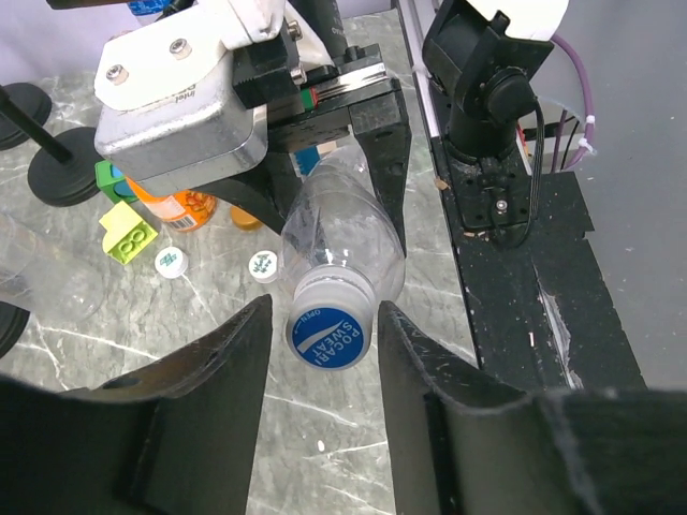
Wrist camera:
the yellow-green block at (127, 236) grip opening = 2.0 inches
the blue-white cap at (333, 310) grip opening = 1.1 inches
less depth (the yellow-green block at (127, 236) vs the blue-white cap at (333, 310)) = The blue-white cap
